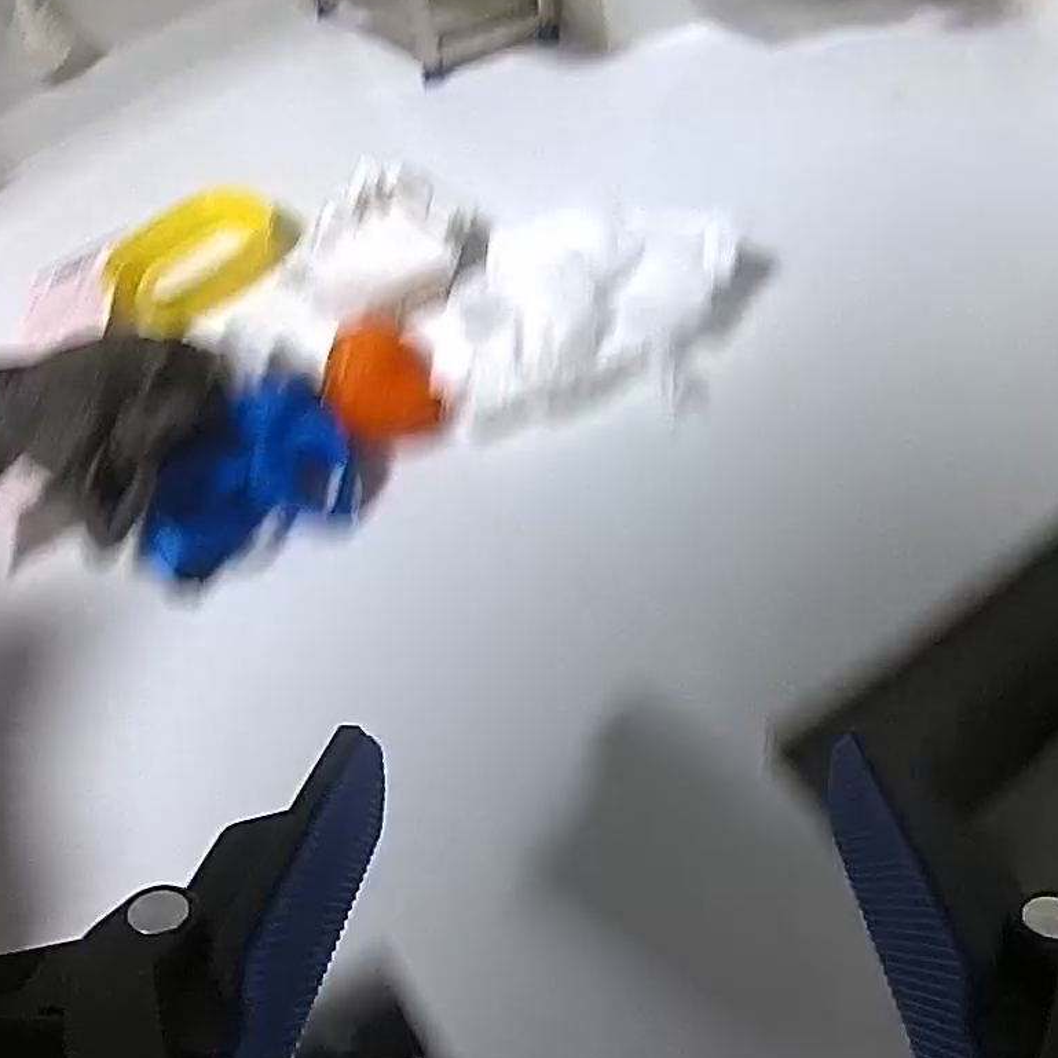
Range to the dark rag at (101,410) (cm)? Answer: around 22.0 centimeters
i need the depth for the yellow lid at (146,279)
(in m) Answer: around 0.310 meters
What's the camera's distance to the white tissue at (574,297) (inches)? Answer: around 9.2 inches
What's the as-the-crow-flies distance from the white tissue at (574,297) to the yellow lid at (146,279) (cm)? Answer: around 20.6 centimeters
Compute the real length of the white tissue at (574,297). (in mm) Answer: around 96 millimeters
